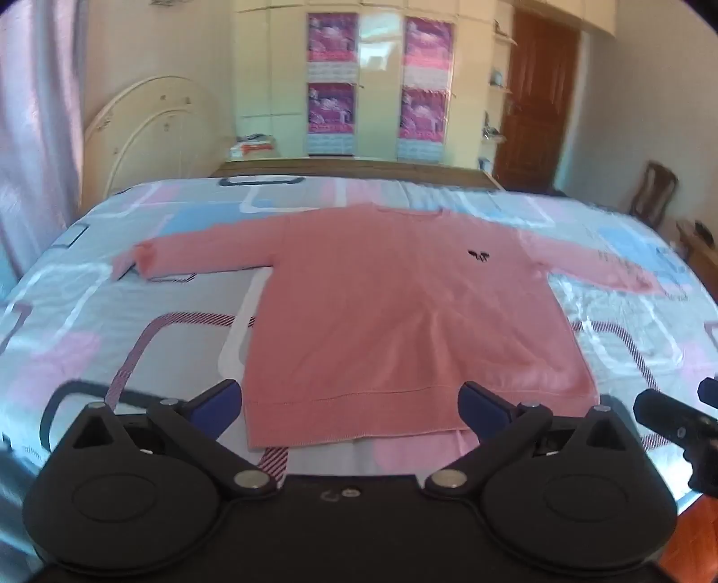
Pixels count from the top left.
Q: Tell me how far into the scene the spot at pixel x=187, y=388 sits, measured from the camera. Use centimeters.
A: 35.6
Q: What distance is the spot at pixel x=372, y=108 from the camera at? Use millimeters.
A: 2416
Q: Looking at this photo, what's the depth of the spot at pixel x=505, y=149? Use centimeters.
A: 299.1
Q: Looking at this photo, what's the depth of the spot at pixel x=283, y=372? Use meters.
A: 0.384
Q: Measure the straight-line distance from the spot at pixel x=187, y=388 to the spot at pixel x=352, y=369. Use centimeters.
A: 20.2
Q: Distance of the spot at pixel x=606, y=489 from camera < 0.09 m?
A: yes
